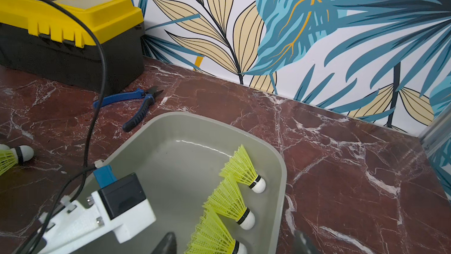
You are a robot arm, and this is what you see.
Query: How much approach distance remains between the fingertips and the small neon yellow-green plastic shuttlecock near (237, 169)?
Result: 0.213 m
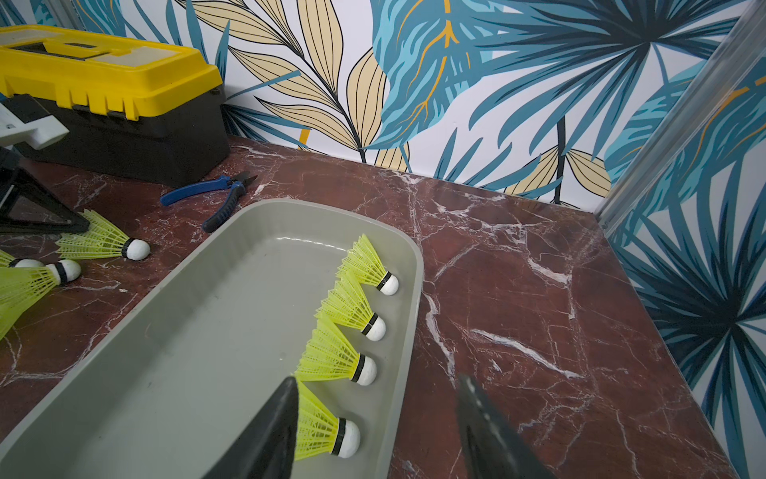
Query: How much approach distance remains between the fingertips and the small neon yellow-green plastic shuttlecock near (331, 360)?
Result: 0.121 m
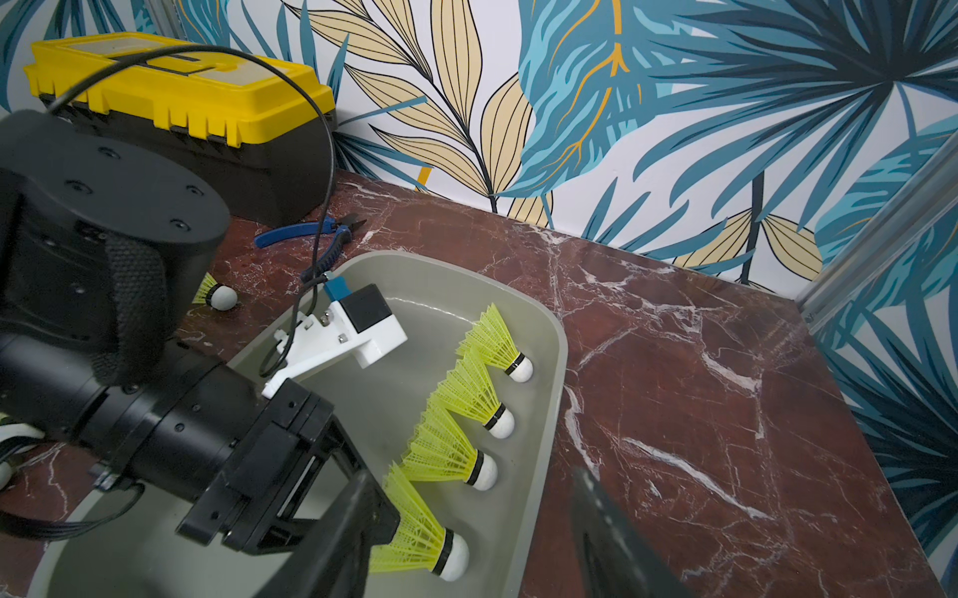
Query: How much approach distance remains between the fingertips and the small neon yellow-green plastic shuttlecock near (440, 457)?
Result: 0.123 m
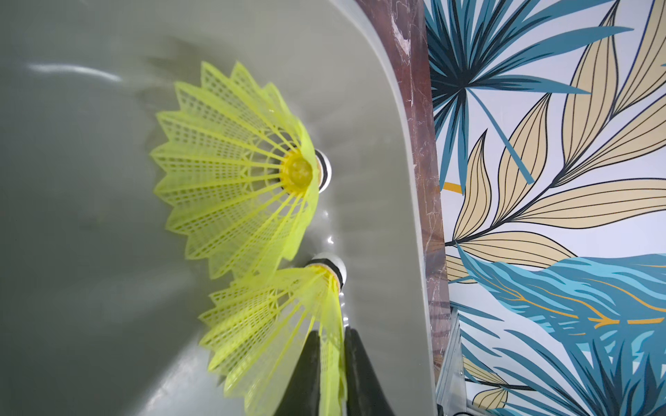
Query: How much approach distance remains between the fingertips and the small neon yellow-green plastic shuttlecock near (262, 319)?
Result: 0.020 m
